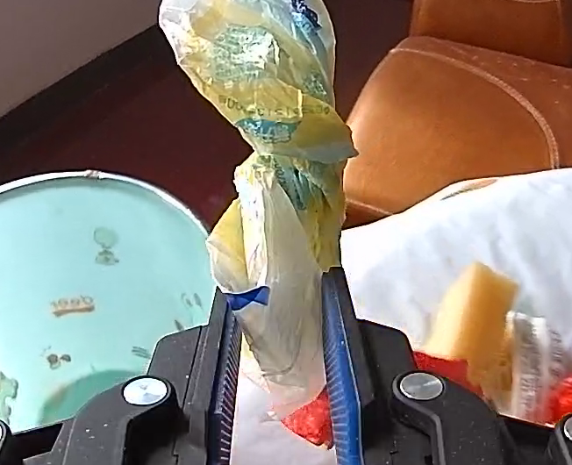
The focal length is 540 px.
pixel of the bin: column 35, row 287
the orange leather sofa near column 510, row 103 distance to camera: 88 cm.
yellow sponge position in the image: column 473, row 313
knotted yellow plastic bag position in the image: column 267, row 121
